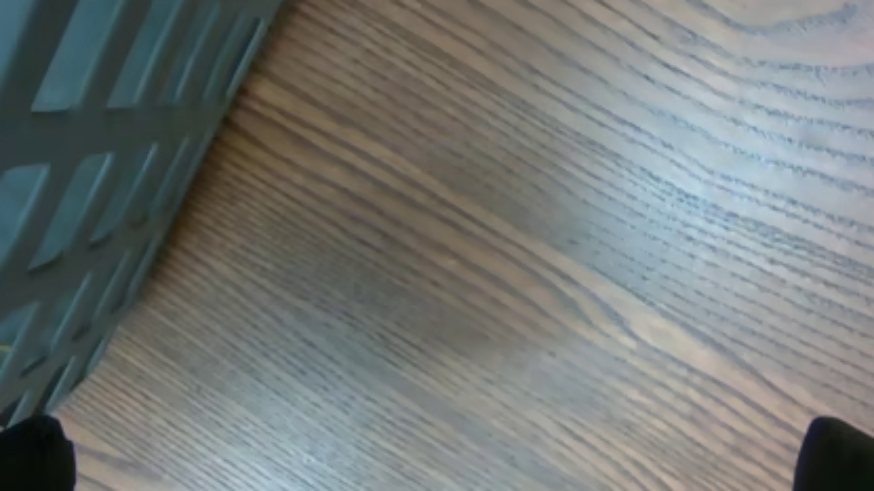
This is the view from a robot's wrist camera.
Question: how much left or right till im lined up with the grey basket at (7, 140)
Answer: It comes to 6.4 centimeters left.

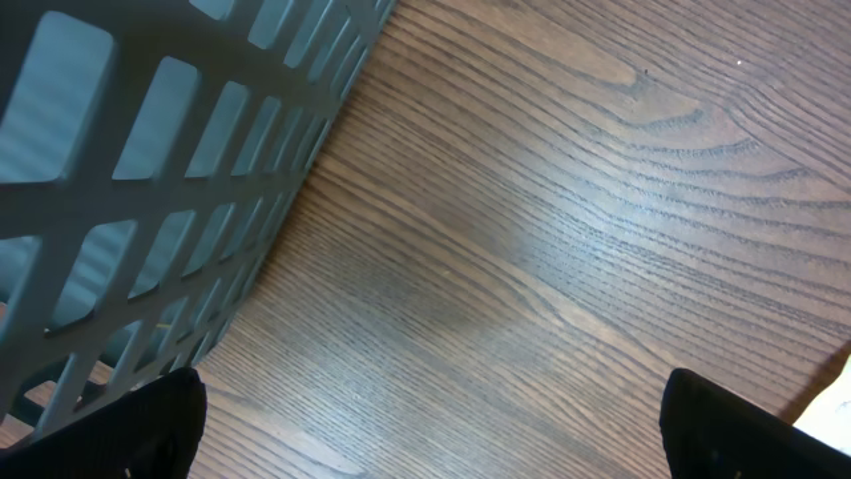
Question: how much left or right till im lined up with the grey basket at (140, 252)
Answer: It comes to 7.6 centimeters left.

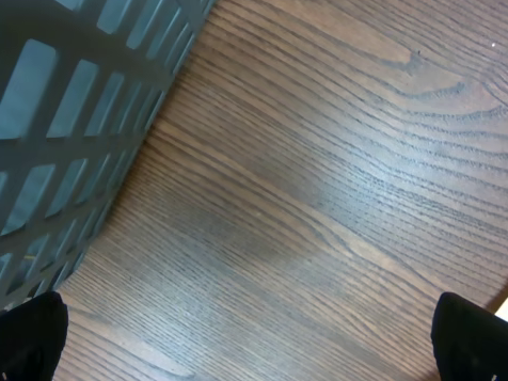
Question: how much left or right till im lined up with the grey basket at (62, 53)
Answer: It comes to 4.8 centimeters left.

